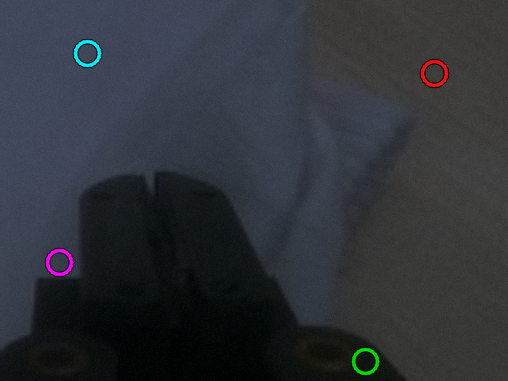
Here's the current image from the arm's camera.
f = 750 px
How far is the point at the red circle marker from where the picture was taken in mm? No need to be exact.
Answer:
approximately 137 millimeters
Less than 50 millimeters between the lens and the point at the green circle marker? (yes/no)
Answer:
no
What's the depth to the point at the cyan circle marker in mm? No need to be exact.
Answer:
approximately 108 millimeters
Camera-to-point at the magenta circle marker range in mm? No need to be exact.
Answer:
approximately 103 millimeters
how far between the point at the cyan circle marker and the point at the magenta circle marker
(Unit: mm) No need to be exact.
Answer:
approximately 31 millimeters
